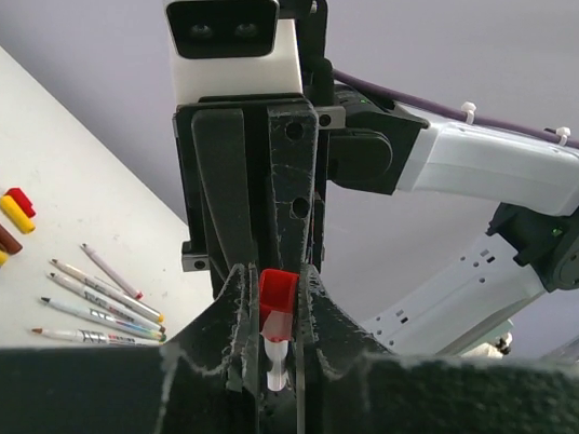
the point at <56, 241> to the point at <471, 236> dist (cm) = 63.3
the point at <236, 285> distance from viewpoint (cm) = 11.7
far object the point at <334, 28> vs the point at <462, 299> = point at <334, 28>
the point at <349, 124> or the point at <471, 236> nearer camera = point at <349, 124>
